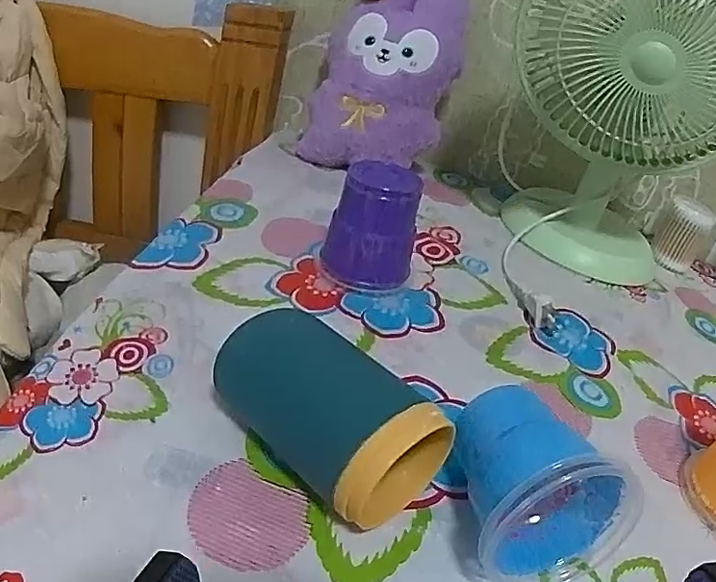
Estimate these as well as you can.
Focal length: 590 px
### Give the pixel coordinates of a wooden chair.
x=161, y=102

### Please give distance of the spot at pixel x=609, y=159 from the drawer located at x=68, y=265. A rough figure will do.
Not in this picture.

### I want to know how far the spot at pixel x=315, y=407 is from the camera. A rough figure will do.
Approximately 245 millimeters.

### Depth order question: does the spot at pixel x=291, y=253 come after the spot at pixel x=98, y=316 going away from the camera? Answer yes or no.
Yes.

